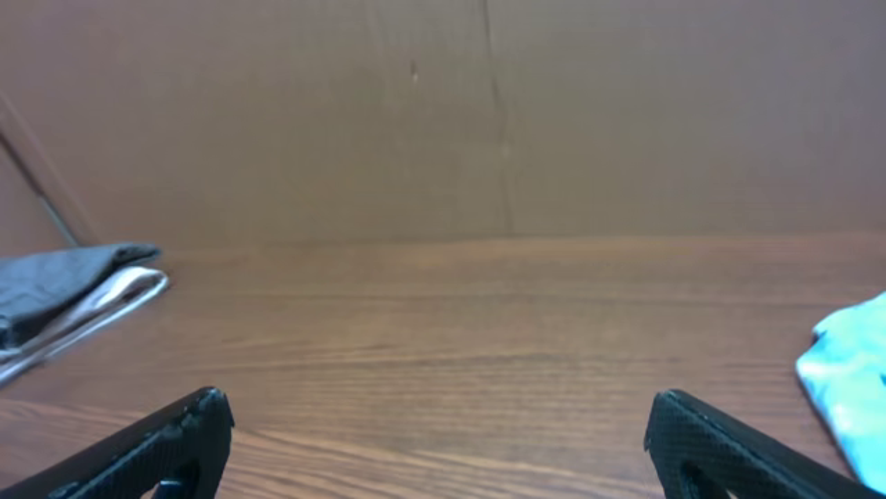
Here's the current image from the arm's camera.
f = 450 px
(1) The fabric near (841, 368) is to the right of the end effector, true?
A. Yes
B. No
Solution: A. Yes
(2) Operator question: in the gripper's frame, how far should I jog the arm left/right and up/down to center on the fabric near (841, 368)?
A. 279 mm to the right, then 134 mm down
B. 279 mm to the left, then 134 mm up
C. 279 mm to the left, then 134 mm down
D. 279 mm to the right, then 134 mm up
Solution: A. 279 mm to the right, then 134 mm down
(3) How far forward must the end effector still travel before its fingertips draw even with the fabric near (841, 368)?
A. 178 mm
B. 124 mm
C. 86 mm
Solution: A. 178 mm
